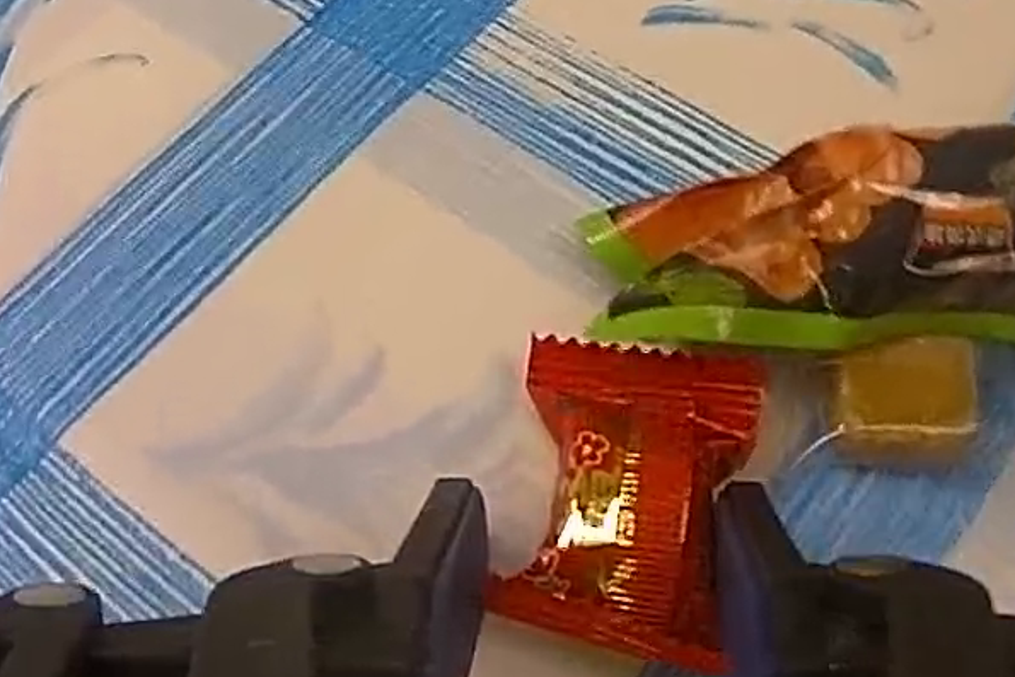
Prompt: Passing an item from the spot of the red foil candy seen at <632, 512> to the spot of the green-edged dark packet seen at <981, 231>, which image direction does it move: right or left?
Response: right

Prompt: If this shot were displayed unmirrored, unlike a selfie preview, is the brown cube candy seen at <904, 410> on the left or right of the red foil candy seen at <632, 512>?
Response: right

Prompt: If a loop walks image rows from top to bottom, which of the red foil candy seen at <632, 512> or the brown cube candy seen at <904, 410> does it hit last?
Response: the red foil candy

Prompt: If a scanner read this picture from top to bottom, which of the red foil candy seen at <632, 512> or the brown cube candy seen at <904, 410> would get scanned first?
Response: the brown cube candy

